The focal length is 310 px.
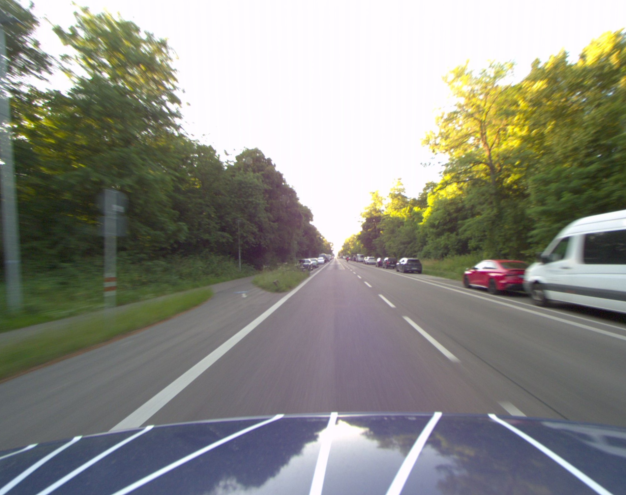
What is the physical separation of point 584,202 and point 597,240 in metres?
13.7

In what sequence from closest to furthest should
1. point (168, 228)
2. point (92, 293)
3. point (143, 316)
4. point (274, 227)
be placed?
point (143, 316)
point (92, 293)
point (168, 228)
point (274, 227)

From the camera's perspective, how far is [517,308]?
363 inches

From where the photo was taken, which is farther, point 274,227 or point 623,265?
point 274,227

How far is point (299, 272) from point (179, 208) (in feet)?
41.3

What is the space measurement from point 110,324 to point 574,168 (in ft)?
77.8

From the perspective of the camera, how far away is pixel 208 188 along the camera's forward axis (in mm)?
27604

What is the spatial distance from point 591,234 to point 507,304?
361cm

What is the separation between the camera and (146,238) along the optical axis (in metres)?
17.8

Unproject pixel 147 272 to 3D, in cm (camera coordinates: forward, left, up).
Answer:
(1711, 880, -134)

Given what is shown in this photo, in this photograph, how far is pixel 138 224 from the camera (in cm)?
1710

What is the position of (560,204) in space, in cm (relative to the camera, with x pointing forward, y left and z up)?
(1783, -1519, 260)

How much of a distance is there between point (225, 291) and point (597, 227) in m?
15.5

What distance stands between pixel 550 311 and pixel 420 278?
13.0 meters

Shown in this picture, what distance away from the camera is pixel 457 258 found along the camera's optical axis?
107 feet

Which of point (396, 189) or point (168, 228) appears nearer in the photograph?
point (168, 228)

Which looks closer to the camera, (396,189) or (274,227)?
(274,227)

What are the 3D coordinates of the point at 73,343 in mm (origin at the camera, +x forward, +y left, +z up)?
(5802, 4279, -1733)

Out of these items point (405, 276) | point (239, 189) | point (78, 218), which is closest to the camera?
point (78, 218)

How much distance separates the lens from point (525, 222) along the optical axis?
24501mm

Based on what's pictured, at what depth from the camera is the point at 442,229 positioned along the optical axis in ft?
139

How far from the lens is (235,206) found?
1327 inches

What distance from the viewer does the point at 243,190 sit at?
31284 mm
